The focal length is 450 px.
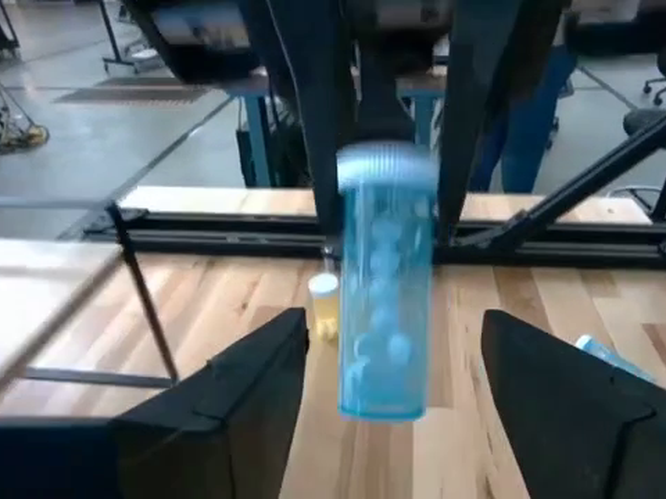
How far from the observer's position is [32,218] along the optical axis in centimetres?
251.1

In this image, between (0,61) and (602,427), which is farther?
(0,61)

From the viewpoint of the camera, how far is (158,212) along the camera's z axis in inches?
24.72

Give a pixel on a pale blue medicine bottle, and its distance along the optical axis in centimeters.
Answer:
(382, 283), 11.8 centimeters

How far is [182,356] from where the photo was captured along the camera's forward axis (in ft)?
1.40

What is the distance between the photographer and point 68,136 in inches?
140.27

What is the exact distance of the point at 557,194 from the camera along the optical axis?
0.46m

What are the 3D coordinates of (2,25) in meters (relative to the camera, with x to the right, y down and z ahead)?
(-3.221, -2.188, 4.587)

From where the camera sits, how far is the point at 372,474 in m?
0.31

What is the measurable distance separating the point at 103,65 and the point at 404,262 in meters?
5.95

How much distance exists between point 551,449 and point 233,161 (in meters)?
3.02

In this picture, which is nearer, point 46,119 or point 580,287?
point 580,287

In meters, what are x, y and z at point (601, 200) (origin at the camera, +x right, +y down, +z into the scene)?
(0.383, -0.070, 0.614)

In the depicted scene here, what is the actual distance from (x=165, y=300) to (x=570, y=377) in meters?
0.48

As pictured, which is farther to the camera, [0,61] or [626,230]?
[0,61]

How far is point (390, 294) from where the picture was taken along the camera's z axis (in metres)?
0.12

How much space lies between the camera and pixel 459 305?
45.8cm

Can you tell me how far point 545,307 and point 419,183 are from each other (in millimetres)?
387
